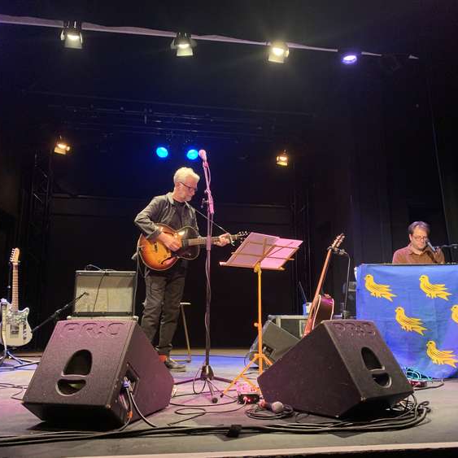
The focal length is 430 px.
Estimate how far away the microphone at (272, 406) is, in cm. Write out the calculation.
Opposite edges: (258, 404), (284, 407)
True size parallel to the image plane ≈ 15.5 cm
Size in the image = √((284 − 258)² + (407 − 404)²) = 26 px
Distance = focal length × true size ÷ size in the image = 430 × 15.5 ÷ 26 = 256.3 cm
